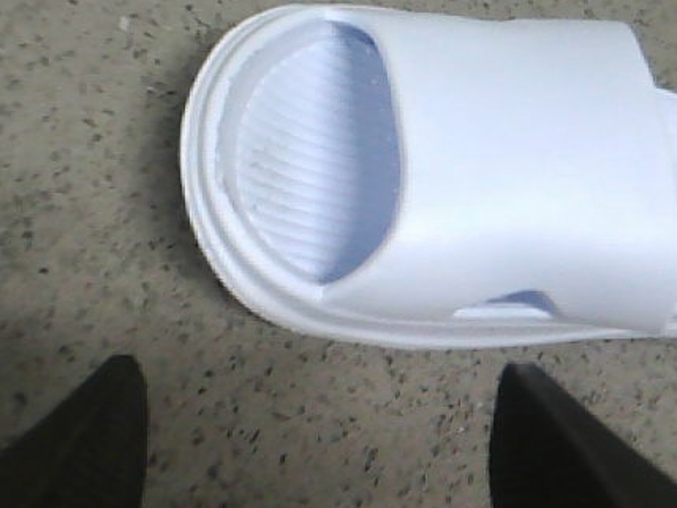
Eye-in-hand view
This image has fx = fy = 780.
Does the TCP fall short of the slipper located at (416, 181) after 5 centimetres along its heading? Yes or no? Yes
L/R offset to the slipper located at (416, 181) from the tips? 0.023 metres right
